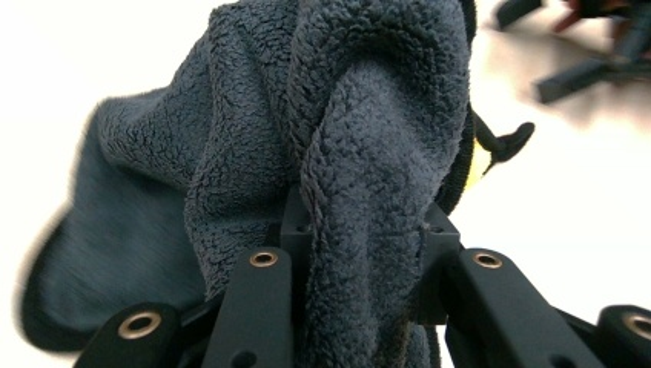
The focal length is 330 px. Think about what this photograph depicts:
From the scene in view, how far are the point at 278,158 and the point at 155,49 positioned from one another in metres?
0.19

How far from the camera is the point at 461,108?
0.267 feet

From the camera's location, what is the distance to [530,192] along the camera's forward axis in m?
0.21

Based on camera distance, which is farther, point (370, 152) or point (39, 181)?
point (39, 181)

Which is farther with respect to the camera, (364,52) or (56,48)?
(56,48)

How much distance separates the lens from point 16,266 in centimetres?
14.2

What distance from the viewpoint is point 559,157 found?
0.23 metres

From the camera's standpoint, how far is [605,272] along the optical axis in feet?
0.59

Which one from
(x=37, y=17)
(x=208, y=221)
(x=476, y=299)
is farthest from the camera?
(x=37, y=17)

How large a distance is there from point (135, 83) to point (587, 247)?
292mm

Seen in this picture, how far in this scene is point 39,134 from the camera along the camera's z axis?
185mm

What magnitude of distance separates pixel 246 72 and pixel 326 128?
37 mm

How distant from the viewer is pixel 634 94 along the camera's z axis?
276 mm

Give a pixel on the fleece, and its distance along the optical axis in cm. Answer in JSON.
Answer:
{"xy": [369, 115], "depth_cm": 7.7}

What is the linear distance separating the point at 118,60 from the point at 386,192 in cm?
23.0

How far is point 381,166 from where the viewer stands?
0.248ft

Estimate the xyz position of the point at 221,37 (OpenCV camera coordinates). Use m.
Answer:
(-0.031, -0.044, 0.099)

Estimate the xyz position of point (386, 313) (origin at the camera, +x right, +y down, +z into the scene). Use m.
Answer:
(0.014, 0.030, 0.076)
